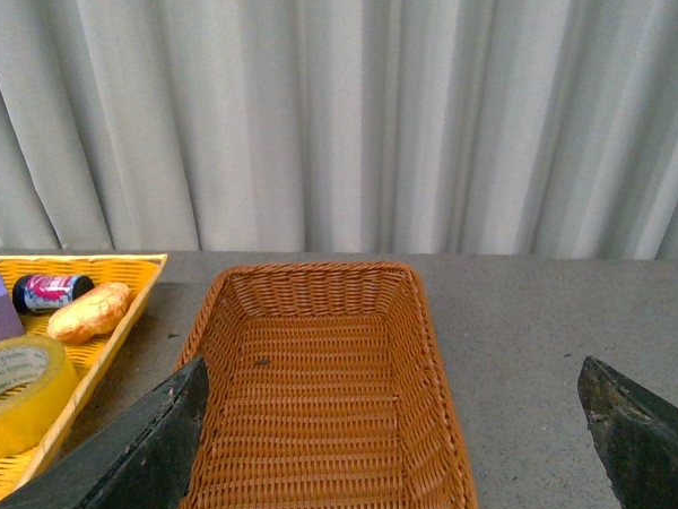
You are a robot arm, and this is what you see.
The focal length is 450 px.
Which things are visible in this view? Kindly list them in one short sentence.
Visible are a brown basket, a yellow container, a roll of yellow tape, an orange-brown bread-like item, a dark cylindrical item with a label, part of a purple object, a pale curtain and two gripper fingers.

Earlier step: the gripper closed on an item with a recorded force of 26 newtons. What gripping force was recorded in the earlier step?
26 newtons

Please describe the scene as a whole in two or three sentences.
A brown, woven-looking basket stands empty on a grey tabletop in front of a pale curtain. To the left, a yellow container holds a roll of yellow tape and several other items. Two dark gripper fingers extend into view from the lower left and lower right.

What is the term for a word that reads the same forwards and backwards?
A palindrome

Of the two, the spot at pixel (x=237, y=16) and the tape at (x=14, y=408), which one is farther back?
spot at pixel (x=237, y=16)

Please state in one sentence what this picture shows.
The picture shows an empty brown basket on a grey surface, with a yellow container of assorted items to its left and dark gripper fingers in the foreground.

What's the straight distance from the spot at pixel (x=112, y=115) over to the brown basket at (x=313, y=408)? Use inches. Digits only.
18.3

